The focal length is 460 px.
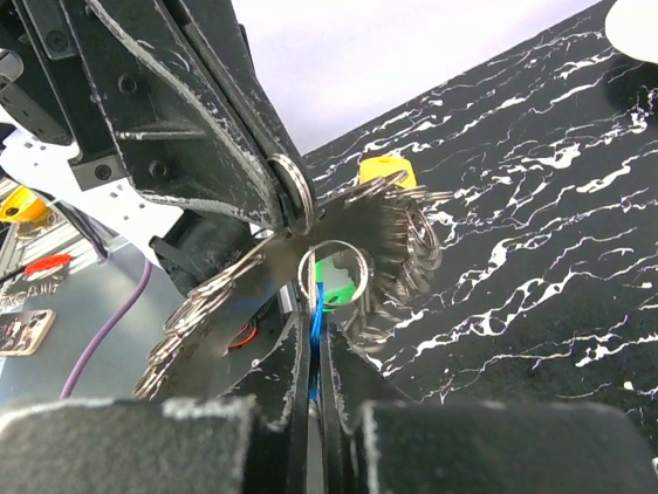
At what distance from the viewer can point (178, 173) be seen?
0.165 meters

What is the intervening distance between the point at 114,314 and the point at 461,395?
48.1 cm

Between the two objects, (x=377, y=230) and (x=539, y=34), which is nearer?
(x=377, y=230)

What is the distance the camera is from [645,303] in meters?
0.365

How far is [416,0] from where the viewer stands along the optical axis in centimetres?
64.2

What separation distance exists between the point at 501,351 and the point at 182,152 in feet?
1.067

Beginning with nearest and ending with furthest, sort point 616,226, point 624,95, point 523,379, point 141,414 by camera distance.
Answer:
1. point 141,414
2. point 523,379
3. point 616,226
4. point 624,95

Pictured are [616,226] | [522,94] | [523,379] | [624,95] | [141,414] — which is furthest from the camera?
[522,94]

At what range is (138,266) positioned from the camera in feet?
2.244

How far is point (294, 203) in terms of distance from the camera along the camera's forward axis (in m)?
0.121

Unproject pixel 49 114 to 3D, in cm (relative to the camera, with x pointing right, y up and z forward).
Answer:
(-15.7, 7.5, 25.5)

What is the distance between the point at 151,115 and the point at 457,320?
33.7 centimetres

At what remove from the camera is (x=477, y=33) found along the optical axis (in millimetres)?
689

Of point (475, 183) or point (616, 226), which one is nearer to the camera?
point (616, 226)

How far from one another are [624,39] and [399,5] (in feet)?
0.918

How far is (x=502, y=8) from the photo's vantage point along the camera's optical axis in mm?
673

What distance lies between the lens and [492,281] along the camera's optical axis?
0.432 meters

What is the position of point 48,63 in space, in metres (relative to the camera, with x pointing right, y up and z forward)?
(-0.095, 0.062, 0.154)

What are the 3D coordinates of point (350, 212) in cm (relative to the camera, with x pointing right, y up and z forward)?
(0.6, 1.0, 13.5)

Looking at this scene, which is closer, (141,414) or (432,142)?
(141,414)

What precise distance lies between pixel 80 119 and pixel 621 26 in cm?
59.7

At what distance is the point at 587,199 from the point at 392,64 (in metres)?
0.368

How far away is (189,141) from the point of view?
147 mm
